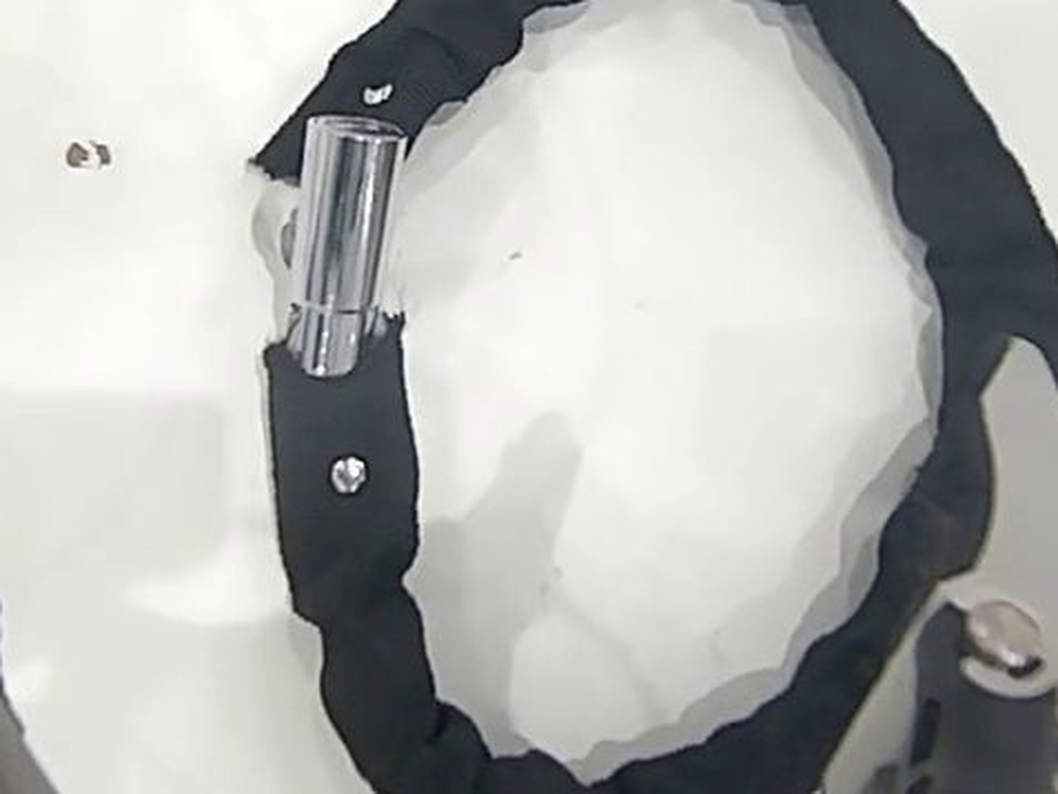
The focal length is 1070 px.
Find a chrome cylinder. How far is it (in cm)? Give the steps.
Position in the image: (344, 154)
Endpoints: (331, 375), (355, 119)
Span in the image = √((355 − 331)² + (375 − 119)²) = 257 px
Real span ≈ 4.9 cm
Depth = focal length × real span ÷ span in the image = 1070 × 4.9 ÷ 257 = 20.4 cm
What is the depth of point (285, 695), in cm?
21.6
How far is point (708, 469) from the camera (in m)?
0.243
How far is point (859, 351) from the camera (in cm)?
25.5
